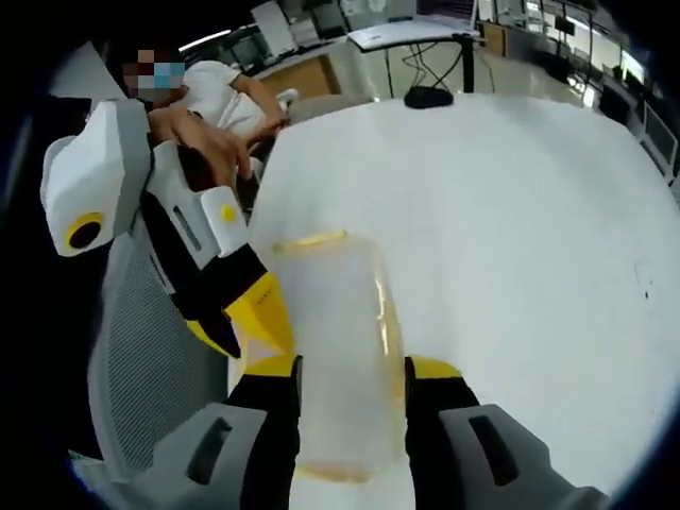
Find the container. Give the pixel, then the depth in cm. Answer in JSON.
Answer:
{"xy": [335, 308], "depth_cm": 22.0}

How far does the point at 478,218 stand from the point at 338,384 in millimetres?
224

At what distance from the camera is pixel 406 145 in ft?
0.985

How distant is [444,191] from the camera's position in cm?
24.4

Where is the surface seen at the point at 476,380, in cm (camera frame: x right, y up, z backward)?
(11.0, -10.6, -15.1)

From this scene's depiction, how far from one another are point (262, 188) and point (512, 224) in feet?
1.215

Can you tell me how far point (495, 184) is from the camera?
22.9 cm

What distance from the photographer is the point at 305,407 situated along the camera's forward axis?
0.181 metres

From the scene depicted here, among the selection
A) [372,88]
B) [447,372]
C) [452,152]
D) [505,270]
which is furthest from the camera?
[372,88]

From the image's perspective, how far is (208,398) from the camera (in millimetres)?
210

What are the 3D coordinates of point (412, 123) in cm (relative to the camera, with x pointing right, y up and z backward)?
(10.8, 23.0, -32.5)

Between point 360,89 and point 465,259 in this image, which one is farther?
point 360,89

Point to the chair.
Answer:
(128, 340)

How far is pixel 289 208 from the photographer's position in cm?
30.4

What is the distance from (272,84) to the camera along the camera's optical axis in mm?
1312

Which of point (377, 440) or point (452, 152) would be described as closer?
point (377, 440)

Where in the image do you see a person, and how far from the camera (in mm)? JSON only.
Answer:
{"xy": [228, 96], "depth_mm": 568}

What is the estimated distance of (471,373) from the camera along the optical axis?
156 mm

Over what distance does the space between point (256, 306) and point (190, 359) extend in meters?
0.217

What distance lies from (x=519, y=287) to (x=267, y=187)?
380 mm
